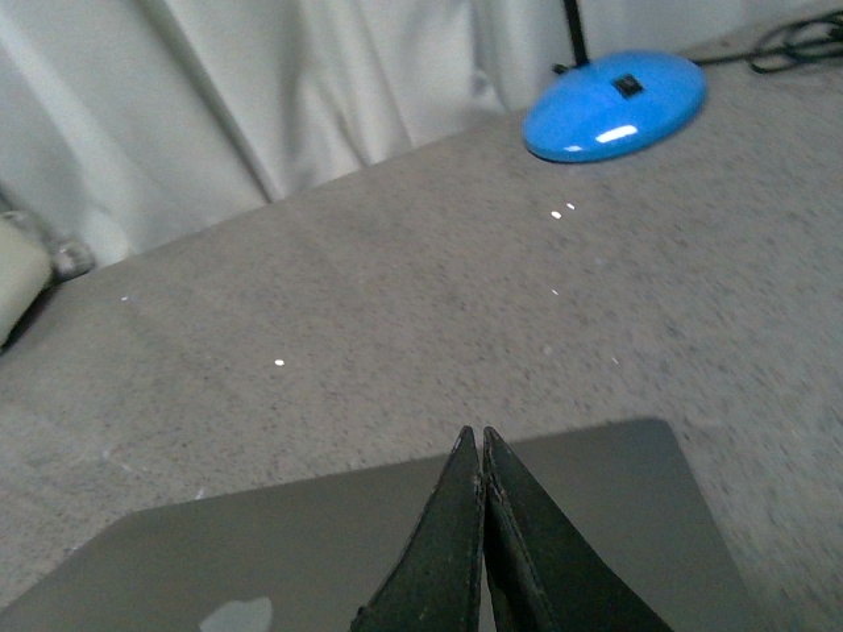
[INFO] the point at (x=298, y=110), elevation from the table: 7.1 centimetres
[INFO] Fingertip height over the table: 12.8 centimetres
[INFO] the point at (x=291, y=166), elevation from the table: 2.8 centimetres
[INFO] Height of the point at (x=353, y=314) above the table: 0.0 centimetres
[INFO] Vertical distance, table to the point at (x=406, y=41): 9.5 centimetres
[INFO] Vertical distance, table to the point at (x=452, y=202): 0.0 centimetres
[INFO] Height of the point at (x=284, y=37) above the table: 13.2 centimetres
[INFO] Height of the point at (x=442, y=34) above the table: 8.6 centimetres
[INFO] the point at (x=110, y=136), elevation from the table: 13.1 centimetres
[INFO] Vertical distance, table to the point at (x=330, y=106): 5.7 centimetres
